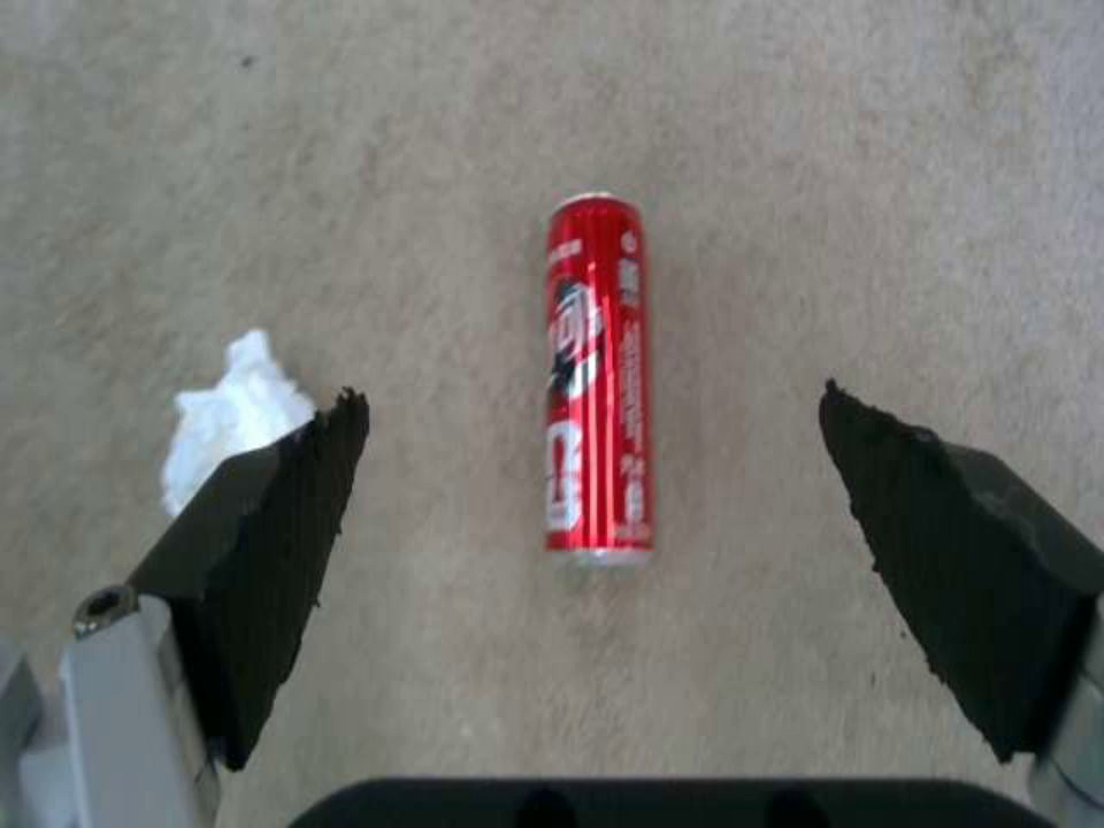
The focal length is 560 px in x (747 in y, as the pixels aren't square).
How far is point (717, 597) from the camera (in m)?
0.304
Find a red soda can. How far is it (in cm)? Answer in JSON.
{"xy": [595, 374], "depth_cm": 28.6}
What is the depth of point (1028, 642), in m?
0.074
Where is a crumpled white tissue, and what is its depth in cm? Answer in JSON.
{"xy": [236, 407], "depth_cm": 33.4}
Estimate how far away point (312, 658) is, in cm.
32.8
